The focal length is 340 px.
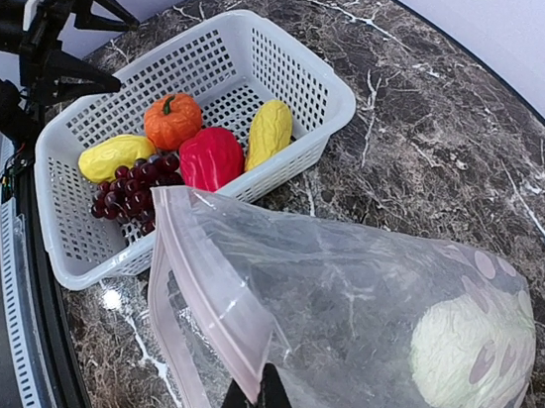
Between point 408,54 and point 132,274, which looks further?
point 408,54

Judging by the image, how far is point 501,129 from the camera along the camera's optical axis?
15.01 inches

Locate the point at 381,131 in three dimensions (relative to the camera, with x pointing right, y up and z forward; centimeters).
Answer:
(14.0, 9.2, 41.1)

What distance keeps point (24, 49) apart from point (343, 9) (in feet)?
1.716

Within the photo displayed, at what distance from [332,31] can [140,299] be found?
499 mm

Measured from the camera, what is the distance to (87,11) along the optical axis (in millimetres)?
277

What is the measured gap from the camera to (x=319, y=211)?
1.240 ft

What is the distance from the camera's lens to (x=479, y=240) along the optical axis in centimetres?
32.9

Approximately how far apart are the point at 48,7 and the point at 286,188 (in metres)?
0.319

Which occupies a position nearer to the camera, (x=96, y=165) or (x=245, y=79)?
(x=96, y=165)

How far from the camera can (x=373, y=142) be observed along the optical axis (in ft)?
1.334

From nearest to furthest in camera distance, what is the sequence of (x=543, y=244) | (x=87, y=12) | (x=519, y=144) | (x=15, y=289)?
(x=87, y=12) < (x=543, y=244) < (x=519, y=144) < (x=15, y=289)

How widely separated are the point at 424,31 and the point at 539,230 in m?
0.367

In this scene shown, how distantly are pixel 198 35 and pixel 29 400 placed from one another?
554 millimetres

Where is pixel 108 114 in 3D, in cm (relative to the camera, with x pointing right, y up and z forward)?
(-22.6, 12.5, 42.2)

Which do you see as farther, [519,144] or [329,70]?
[519,144]

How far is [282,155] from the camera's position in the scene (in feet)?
0.982

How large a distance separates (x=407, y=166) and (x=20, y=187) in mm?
624

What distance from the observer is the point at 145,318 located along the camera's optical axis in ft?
1.169

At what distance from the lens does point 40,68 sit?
0.232 metres

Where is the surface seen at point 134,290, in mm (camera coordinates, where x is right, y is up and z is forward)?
(-164, -104, 373)

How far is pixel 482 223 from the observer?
336mm

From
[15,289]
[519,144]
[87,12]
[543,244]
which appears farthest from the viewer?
[15,289]
